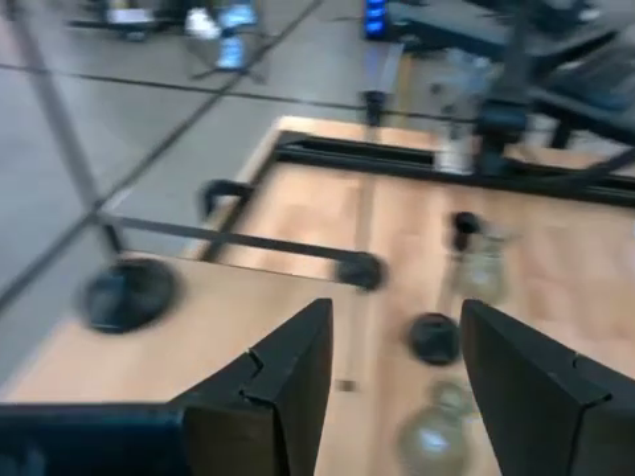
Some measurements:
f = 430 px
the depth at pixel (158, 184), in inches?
Approx. 87.7 in.
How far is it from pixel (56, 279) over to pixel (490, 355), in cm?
Approx. 195.1 cm.
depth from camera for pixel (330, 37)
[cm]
Approx. 414.2 cm.
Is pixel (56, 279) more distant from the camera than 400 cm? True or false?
False.
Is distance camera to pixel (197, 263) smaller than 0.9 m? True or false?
True.
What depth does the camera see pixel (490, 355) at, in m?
Approx. 0.085 m.
